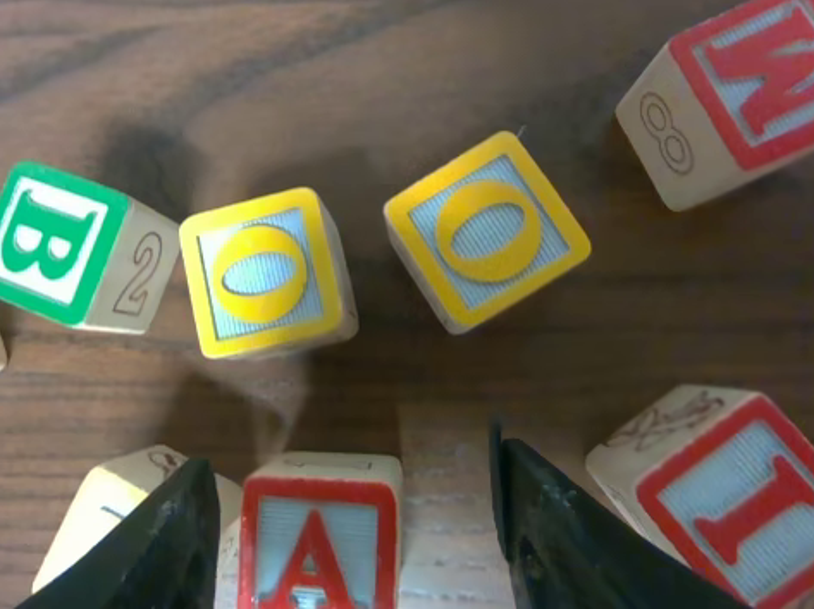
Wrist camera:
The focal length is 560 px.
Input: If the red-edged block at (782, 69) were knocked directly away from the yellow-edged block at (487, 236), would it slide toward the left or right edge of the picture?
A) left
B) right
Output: B
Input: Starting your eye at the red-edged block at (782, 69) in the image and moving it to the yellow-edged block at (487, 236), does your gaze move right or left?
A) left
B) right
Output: A
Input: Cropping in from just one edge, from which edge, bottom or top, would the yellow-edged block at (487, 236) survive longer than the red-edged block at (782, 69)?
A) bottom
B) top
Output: B
